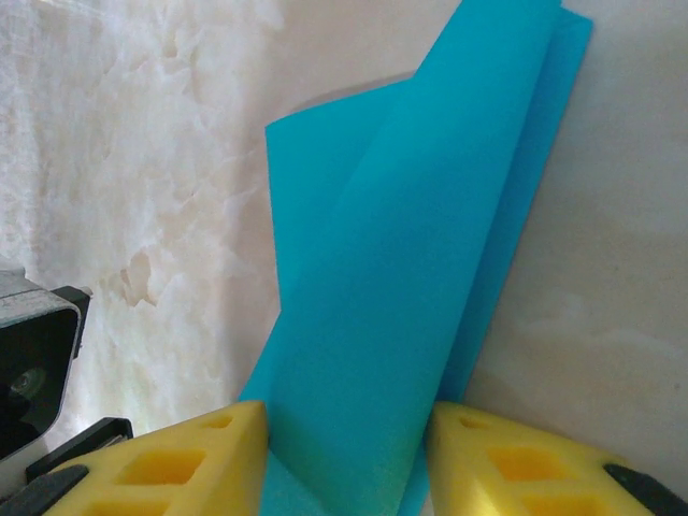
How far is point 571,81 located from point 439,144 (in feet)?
0.082

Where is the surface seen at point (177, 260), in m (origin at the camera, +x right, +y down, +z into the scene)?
(-0.071, -0.001, 0.181)

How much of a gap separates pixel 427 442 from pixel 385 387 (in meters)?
0.017

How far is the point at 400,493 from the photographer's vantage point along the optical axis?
0.299 feet

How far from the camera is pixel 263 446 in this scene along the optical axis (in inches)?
3.58

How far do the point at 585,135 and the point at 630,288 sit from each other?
0.027 meters

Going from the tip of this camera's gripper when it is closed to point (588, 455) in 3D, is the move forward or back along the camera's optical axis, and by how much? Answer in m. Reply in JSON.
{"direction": "back", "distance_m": 0.026}

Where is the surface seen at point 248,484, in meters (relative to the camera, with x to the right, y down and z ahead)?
(-0.018, 0.041, 0.078)

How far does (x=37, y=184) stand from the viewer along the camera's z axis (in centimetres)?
35.0

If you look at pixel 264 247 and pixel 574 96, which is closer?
pixel 574 96

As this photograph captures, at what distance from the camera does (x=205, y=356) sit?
16.8cm

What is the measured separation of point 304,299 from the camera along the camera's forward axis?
0.093m

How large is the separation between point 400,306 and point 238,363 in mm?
90

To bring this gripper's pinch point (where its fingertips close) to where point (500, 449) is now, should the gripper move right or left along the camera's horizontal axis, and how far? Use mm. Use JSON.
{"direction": "right", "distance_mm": 26}

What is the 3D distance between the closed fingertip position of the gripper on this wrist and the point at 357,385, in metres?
0.012

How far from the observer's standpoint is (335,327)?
0.089 meters

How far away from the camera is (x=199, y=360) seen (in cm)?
17.2

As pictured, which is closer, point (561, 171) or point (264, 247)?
point (561, 171)

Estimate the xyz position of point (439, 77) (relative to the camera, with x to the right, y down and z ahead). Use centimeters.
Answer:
(1.8, -3.5, 8.0)

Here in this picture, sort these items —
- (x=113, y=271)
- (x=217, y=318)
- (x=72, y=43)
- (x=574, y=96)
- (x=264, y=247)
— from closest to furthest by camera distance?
(x=574, y=96) < (x=264, y=247) < (x=217, y=318) < (x=113, y=271) < (x=72, y=43)

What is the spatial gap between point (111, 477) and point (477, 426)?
0.203 ft

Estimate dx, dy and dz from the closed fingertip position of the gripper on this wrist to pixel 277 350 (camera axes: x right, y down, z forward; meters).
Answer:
(-0.016, -0.015, 0.005)

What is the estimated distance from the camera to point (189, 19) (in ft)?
0.539

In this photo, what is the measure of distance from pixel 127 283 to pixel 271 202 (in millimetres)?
135

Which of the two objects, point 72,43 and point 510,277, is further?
point 72,43

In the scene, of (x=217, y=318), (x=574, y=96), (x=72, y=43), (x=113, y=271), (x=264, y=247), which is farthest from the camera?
(x=72, y=43)

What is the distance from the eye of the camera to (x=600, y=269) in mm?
73
